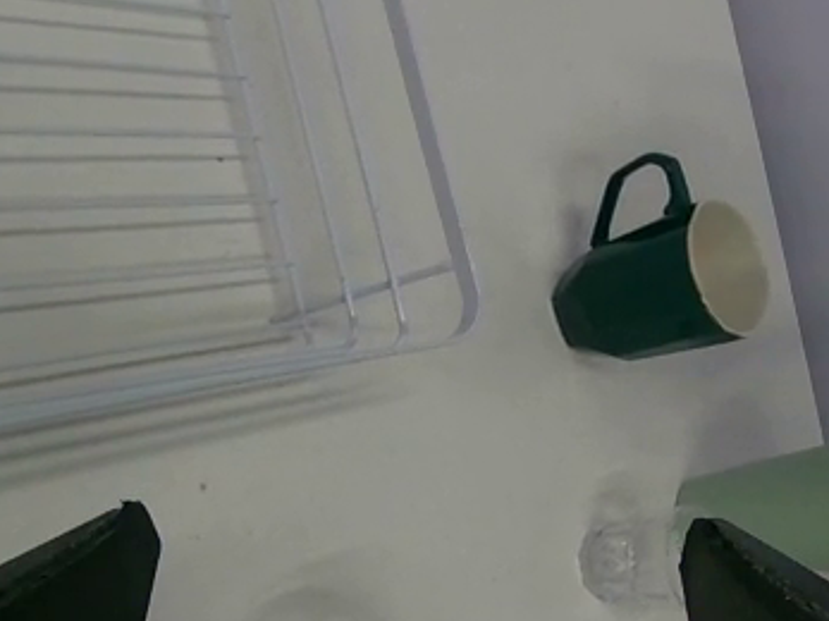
Q1. Taking the rack near (53,156) as the reference, is the small tumbler near (631,560) farther or closer from the camera's point of view?
A1. Farther

Q2. To reach the rack near (53,156), which way would the mug near (660,283) need to slide across the image, right or left?
A2. Left

Q3. in this photo, which way does the small tumbler near (631,560) have to slide to end up at the rack near (53,156): right or left?
A3. Left

Q4. Hey, in this wrist-cam shot, is the small tumbler near (631,560) down or up from the rack near (53,156)?
A4. Down

Q5. The small tumbler near (631,560) doesn't move. Which direction in the frame, up or down, does the mug near (660,283) have to travel to reach it?
A5. Down

Q6. Would the gripper fingertips undershoot the mug near (660,283) given a forward move of 750 millimetres? Write 1 for yes and 0 for no.
A6. 0

